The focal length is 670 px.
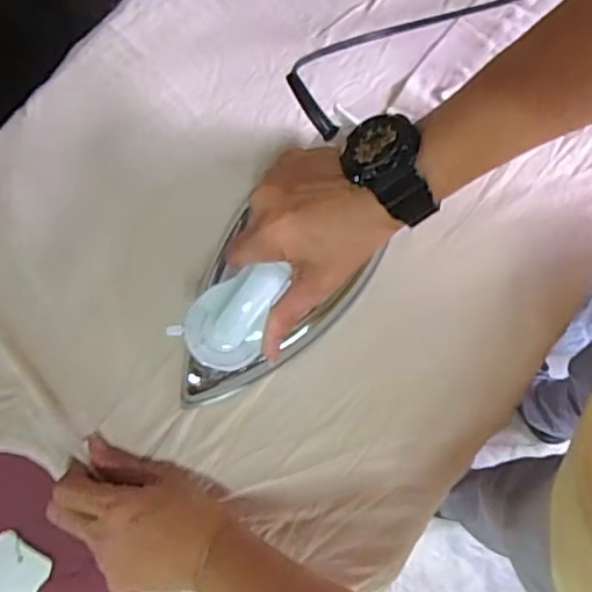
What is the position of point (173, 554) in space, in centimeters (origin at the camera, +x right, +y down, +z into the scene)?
(-8.3, 17.4, 47.4)

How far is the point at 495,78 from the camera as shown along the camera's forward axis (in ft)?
1.201

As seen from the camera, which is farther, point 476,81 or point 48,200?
point 48,200

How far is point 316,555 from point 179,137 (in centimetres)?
34.5

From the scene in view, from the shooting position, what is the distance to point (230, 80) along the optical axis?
558mm

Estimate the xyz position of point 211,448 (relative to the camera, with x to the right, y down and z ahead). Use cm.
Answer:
(-6.4, 11.5, 52.7)

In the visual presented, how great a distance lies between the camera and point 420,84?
1.842 ft

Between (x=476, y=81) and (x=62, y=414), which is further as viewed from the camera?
(x=62, y=414)

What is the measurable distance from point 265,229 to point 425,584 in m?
1.079

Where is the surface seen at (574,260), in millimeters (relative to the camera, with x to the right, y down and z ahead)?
(234, -30, 555)

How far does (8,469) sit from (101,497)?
0.098m

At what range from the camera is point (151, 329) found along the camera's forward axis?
534 mm

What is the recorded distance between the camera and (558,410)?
1072 millimetres

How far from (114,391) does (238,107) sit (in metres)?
0.252

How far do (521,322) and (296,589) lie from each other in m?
0.268

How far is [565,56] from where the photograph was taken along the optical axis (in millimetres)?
340

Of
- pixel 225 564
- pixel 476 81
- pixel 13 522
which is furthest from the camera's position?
pixel 13 522

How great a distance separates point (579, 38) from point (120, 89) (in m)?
0.367

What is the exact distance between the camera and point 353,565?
20.52 inches

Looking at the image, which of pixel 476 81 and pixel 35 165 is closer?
pixel 476 81

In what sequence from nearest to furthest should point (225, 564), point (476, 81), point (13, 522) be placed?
point (476, 81)
point (225, 564)
point (13, 522)

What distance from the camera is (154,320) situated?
534 millimetres

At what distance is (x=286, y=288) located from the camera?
0.419m
